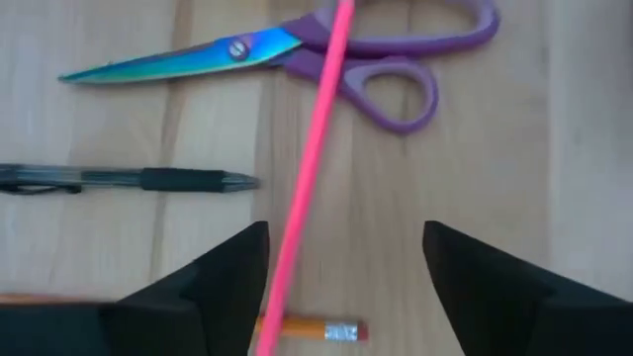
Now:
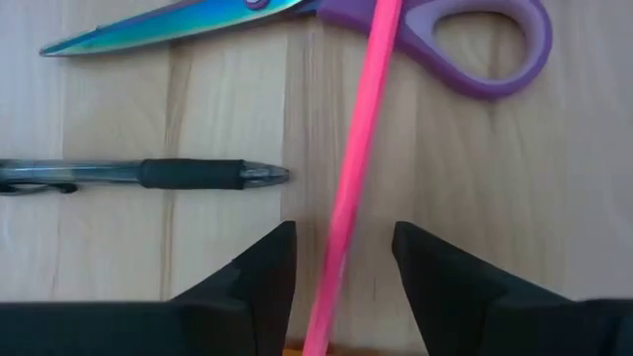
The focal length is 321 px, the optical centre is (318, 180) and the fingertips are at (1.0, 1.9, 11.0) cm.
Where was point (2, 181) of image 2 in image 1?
[13, 182]
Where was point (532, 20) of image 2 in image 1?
[425, 83]
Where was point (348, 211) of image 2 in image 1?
[301, 212]
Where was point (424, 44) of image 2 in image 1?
[357, 93]
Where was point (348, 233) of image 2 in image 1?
[300, 228]
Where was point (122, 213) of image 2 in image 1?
[121, 210]
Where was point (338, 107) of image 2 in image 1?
[297, 134]
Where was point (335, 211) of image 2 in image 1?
[292, 211]
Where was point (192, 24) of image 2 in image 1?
[186, 67]
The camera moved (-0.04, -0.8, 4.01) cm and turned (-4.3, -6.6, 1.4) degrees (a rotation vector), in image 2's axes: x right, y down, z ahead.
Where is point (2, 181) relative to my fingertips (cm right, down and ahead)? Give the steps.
Same point in image 1: (13, 182)
Lens distortion: small
Corrected for the turn = (13, 182) rotated by (4.3, 6.6, -1.4) degrees = (76, 165)
Shift in x = 76 − 2 = 74 px
Pixels from centre = 76 − 318 = -242 px
Depth = (focal length × move right − pixels from centre × move ahead) / shift = (321 × (-0.04) − (-242) × 4.01) / 74 = (-12.84 − (-970.42)) / 74 = 957.58 / 74 = 12.9 cm
Right of the camera ≈ -12.9 cm
Down from the camera ≈ 0.0 cm
Offset = (right, down, depth) − fingertips = (-12.9, 0.0, 12.9) − (1.0, 1.9, 11.0) = (-13.9, -1.9, 1.9) cm
Between the fingers? no
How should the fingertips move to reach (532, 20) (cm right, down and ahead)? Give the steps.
Same point in image 1: (425, 83)
Lens distortion: small
Corrected for the turn = (425, 83) rotated by (4.3, 6.6, -1.4) degrees = (469, 47)
Shift in x = 469 − 532 = -63 px
Pixels from centre = 469 − 318 = 151 px
Depth = (focal length × move right − pixels from centre × move ahead) / shift = (321 × (-0.04) − 151 × 4.01) / (-63) = (-12.84 − 605.51) / (-63) = -618.35 / (-63) = 9.8 cm
Right of the camera = (x − centre x) × depth / focal length = (532 − 318) × 9.8 / 321 = 6.5 cm
Down from the camera = (y − centre y) × depth / focal length = (20 − 180) × 9.8 / 321 = -4.9 cm
Offset = (right, down, depth) − fingertips = (6.5, -4.9, 9.8) − (1.0, 1.9, 11.0) = (5.5, -6.8, -1.2) cm
Between the fingers? no
